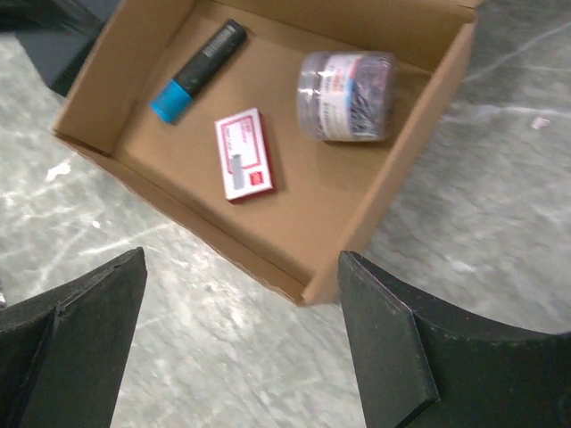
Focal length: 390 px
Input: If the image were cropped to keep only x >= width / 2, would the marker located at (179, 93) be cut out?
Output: yes
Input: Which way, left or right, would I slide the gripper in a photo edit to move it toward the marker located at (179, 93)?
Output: left
